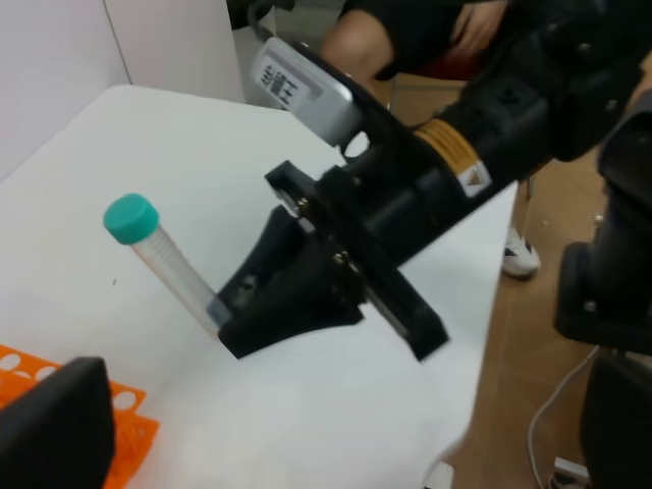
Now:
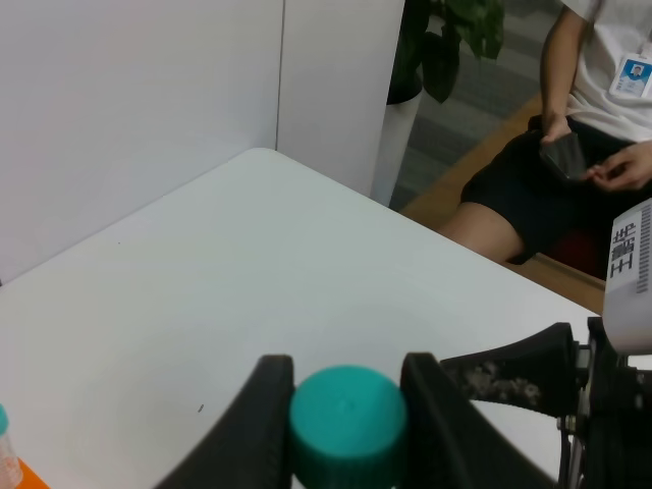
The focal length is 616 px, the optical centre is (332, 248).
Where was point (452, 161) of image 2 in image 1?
hidden
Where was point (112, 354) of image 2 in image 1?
[27, 299]
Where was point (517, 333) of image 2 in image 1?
hidden
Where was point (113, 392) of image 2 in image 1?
[36, 323]
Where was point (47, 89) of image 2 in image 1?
out of view
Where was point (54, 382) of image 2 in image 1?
out of view
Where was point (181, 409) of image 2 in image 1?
[94, 316]
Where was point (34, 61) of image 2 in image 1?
out of view
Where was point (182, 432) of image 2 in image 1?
[99, 330]
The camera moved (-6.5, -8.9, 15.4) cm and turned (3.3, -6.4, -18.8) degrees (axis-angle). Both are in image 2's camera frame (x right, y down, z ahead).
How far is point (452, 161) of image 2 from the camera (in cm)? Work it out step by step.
Match in image 1: hidden, so can't triangulate
Depth ~ 203.7 cm
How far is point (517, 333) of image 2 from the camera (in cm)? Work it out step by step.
Match in image 1: hidden, so can't triangulate
Depth ~ 58.5 cm
